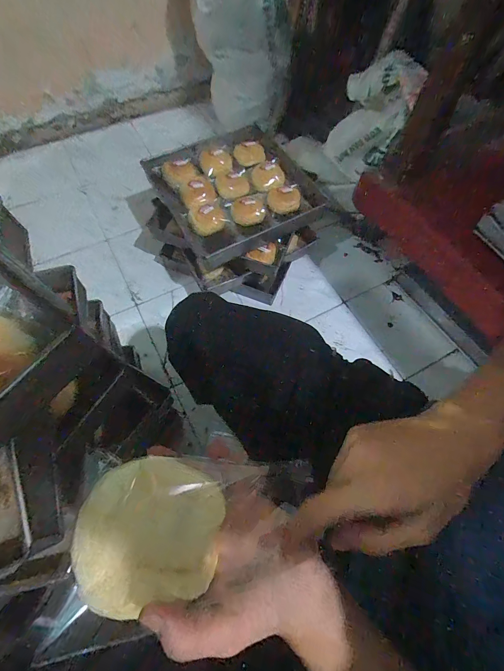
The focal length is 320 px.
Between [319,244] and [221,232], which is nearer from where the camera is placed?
[221,232]

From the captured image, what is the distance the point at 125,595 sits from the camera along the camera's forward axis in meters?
0.188

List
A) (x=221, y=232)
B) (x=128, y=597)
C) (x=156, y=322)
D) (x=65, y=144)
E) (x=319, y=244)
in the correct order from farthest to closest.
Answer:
(x=65, y=144), (x=319, y=244), (x=156, y=322), (x=221, y=232), (x=128, y=597)

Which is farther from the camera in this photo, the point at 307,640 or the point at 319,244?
the point at 319,244

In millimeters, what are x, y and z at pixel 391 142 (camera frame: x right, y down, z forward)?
(404, -560, 913)

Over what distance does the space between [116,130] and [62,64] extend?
0.775ft

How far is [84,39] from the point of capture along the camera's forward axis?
1046mm

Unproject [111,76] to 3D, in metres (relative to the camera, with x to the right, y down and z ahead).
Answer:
(-0.520, -0.958, 1.162)

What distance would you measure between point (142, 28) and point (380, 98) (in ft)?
2.979

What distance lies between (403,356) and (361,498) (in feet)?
2.684

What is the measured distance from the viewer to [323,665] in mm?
199

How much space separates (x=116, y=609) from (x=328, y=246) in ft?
3.529

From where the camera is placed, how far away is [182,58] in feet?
3.996

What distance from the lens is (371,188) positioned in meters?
0.947

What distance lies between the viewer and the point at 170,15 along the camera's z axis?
1.088 metres

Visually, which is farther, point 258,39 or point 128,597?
point 258,39

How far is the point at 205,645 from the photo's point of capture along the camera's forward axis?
17.1cm

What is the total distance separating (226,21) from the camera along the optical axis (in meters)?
1.005

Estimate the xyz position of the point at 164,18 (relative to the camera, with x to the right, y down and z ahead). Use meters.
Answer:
(-0.307, -1.111, 1.101)

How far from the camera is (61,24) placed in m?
1.003

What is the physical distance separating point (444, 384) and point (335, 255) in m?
0.524

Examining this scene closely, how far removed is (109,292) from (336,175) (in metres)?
0.850

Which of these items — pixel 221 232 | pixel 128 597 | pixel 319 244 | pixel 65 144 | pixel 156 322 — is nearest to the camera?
pixel 128 597
